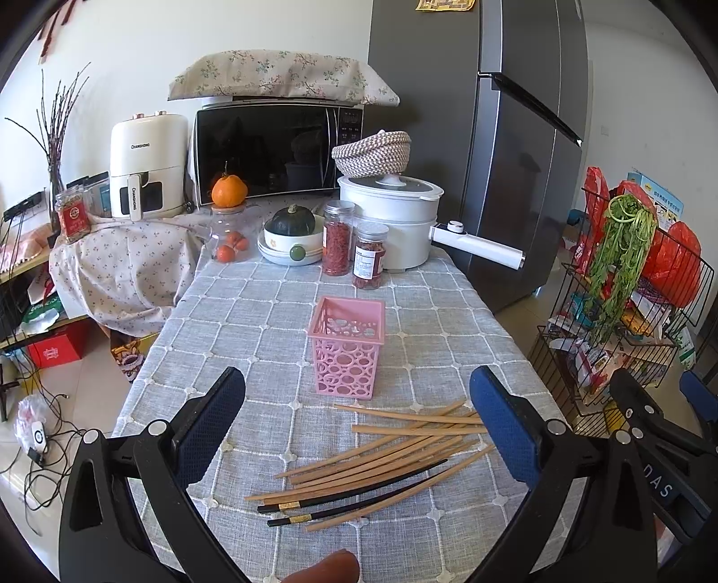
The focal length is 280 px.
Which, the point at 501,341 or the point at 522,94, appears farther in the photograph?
the point at 522,94

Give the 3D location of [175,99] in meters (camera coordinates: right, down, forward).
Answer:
(-0.383, -0.404, 0.372)

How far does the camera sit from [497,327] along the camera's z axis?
45.2 centimetres

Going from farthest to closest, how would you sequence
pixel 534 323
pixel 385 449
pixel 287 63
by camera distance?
pixel 534 323 → pixel 287 63 → pixel 385 449

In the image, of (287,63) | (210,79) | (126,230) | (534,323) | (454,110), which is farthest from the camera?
(534,323)

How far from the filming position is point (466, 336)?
1.416 ft

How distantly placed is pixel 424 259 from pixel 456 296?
12.4 cm

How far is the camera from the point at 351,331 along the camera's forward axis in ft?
1.117

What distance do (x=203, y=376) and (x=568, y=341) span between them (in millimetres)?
709

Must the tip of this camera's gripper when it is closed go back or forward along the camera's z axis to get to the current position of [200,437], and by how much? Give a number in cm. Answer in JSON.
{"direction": "back", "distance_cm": 6.2}

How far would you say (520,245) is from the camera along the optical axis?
0.837 metres

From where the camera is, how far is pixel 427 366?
14.73 inches

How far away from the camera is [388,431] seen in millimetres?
281

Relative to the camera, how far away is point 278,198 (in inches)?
27.07

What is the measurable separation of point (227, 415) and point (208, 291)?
18.26 inches

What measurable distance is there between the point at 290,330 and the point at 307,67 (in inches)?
24.25

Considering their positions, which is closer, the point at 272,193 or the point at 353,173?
the point at 353,173

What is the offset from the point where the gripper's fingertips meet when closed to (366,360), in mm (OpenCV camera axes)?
(8, 36, 155)

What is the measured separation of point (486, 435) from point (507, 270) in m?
0.738

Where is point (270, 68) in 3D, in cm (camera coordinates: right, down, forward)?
(-20.6, -52.5, 46.3)

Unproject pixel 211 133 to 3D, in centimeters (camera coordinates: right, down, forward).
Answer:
(-34.3, -37.2, 49.7)

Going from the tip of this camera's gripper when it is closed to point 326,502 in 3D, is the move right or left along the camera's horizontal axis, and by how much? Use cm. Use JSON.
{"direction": "left", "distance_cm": 3.0}

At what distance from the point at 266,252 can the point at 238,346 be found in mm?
258

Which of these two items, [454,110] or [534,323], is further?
[534,323]

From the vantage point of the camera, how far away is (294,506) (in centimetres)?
19.4

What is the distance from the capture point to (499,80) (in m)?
0.464

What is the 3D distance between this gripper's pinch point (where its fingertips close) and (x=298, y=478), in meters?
0.183
